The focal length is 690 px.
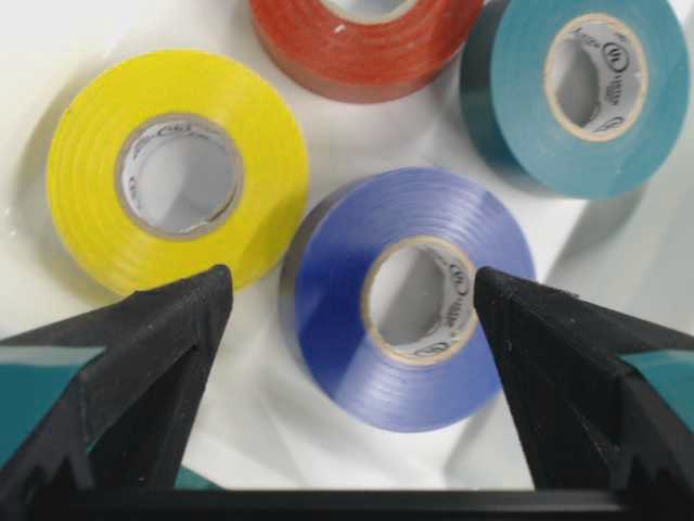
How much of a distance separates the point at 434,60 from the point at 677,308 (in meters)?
0.117

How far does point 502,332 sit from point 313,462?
0.095 meters

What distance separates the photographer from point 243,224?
0.199m

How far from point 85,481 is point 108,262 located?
107 mm

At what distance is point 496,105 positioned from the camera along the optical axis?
0.650 feet

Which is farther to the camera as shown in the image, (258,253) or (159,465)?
(258,253)

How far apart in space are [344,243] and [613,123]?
0.095 metres

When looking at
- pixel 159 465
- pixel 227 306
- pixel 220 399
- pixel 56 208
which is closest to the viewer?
pixel 159 465

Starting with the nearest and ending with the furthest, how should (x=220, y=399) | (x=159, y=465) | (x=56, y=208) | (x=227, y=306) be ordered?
(x=159, y=465) < (x=227, y=306) < (x=56, y=208) < (x=220, y=399)

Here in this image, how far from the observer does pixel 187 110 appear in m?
0.199

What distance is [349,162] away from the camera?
0.728 feet

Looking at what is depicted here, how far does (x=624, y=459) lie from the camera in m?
0.093

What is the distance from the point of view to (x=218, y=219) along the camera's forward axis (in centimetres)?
19.8

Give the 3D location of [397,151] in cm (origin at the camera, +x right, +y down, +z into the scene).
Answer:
(2.0, -3.4, 22.3)

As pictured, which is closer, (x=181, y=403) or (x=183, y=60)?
(x=181, y=403)

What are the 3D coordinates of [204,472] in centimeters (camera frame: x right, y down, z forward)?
(-4.0, 6.7, 21.2)

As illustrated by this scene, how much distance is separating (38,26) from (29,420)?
16.5cm

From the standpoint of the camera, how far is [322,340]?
189mm

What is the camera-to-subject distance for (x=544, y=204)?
0.744ft

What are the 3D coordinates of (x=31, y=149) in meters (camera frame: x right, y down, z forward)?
(-0.094, -0.033, 0.214)

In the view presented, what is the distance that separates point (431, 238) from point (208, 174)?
7.3cm

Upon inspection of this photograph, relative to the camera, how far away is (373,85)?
20.7 centimetres

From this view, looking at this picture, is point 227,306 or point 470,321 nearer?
point 227,306
